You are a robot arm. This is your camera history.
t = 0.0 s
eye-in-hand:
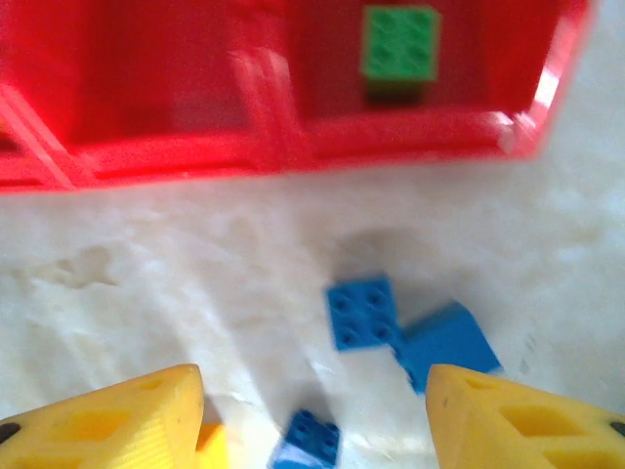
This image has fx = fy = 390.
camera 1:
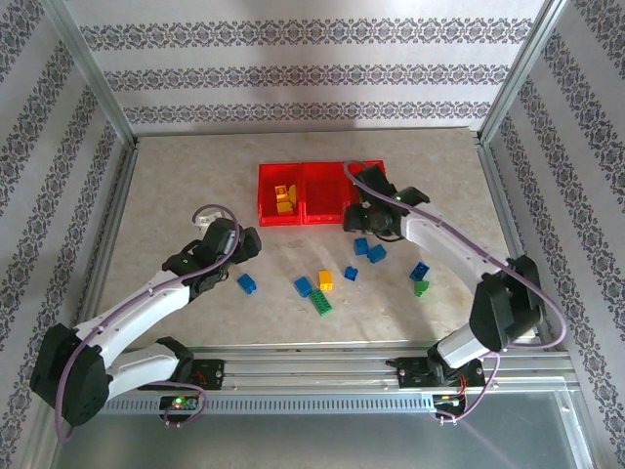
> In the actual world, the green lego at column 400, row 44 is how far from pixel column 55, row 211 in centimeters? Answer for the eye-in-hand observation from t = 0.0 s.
23.4 cm.
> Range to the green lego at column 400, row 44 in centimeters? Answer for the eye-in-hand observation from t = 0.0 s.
17.6 cm.
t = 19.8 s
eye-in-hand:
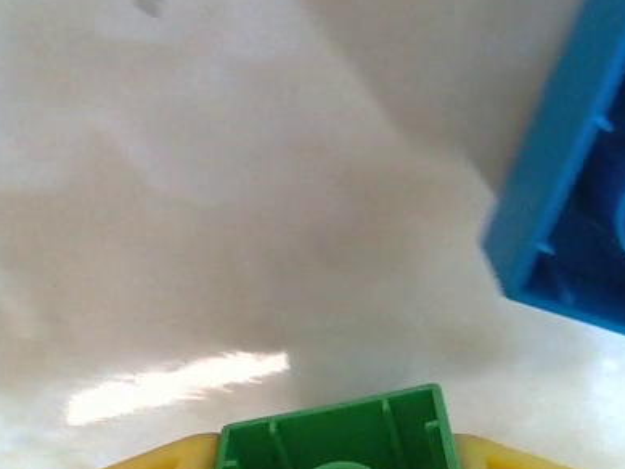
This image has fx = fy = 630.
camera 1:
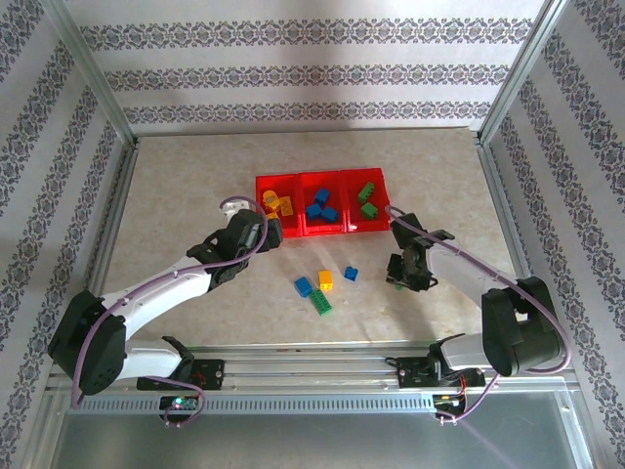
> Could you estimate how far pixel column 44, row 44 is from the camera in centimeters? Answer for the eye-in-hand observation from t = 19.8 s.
9.6 cm.
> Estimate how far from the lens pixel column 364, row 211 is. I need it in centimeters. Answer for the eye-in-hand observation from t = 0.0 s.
22.1 cm.
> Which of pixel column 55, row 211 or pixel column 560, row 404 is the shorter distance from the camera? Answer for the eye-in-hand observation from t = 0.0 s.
Pixel column 560, row 404.
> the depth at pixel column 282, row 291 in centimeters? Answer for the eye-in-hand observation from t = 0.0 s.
22.8 cm.
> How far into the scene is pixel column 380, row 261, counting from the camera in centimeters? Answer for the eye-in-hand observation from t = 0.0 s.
22.0 cm.
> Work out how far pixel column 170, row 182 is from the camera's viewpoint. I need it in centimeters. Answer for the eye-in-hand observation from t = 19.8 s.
10.2 cm.
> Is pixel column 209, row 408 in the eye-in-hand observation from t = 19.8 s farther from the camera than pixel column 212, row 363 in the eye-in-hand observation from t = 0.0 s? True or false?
False.
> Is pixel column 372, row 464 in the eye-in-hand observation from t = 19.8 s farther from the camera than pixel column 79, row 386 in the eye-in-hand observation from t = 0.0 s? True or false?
False.
